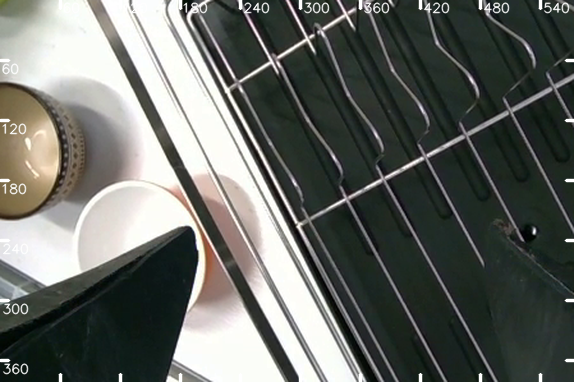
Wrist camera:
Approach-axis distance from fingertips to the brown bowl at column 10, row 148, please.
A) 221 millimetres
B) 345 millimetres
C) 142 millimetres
A
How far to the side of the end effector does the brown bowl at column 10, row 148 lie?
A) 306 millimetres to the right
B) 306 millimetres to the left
B
